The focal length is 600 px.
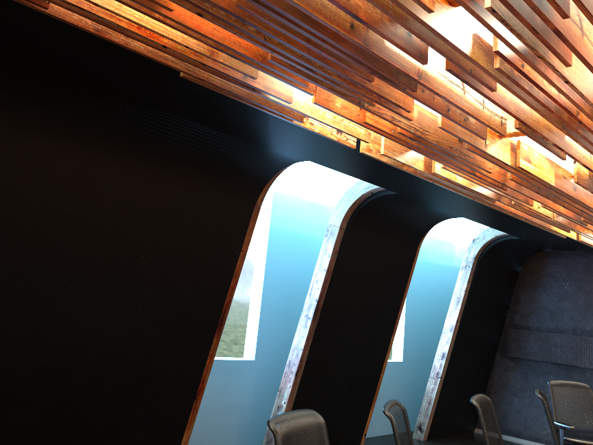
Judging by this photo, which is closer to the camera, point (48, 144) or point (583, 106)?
point (583, 106)

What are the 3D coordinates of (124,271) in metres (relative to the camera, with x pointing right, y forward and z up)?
(-1.42, 5.04, -0.40)

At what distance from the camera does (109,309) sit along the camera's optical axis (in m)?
5.04

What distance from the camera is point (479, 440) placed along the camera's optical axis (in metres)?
10.0

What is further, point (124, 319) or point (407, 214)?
point (407, 214)

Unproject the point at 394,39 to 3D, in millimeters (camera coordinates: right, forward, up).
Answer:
(432, 2580, 800)

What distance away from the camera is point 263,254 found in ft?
25.4

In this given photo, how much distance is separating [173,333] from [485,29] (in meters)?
3.93

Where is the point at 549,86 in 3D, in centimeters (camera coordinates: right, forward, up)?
(127, 299, 68)

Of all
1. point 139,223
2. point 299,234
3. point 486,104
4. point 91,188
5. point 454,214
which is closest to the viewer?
point 486,104

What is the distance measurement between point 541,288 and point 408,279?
3300mm

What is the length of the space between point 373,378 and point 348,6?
6.45m

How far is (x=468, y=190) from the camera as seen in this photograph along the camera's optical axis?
548 centimetres

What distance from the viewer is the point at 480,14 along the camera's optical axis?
89.5 inches

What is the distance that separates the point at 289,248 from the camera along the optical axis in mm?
8008

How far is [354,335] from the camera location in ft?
24.8

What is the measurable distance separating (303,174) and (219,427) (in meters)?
3.30

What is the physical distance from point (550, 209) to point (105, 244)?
4.18 m

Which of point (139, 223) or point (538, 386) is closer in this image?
point (139, 223)

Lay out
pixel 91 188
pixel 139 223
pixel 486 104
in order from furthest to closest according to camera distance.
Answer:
1. pixel 139 223
2. pixel 91 188
3. pixel 486 104

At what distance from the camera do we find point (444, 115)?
3478 millimetres

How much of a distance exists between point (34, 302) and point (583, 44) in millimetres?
4010

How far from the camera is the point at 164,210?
515 cm
